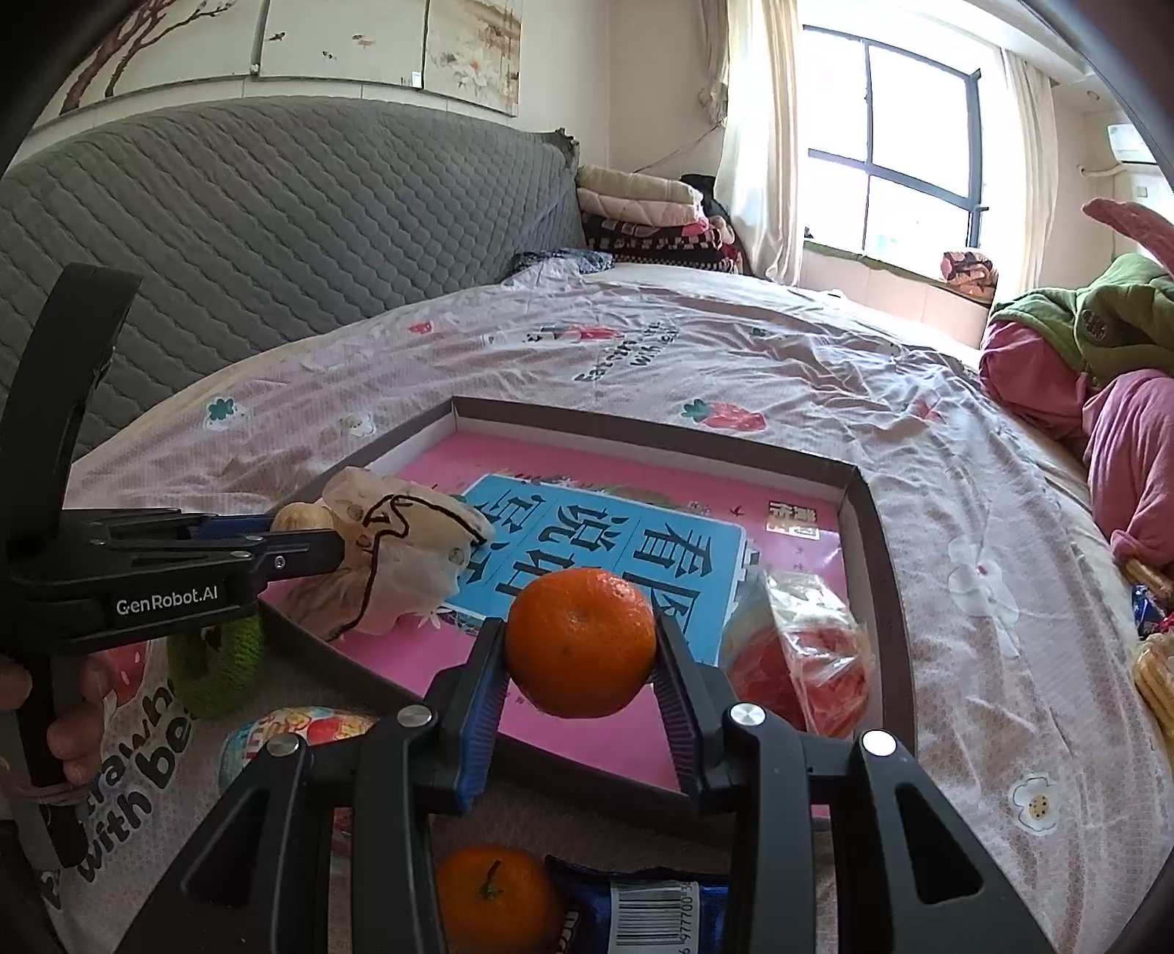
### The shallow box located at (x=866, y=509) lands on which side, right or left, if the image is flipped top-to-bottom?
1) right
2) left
1)

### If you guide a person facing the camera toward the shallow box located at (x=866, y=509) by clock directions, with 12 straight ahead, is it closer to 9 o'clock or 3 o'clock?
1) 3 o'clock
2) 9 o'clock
2)

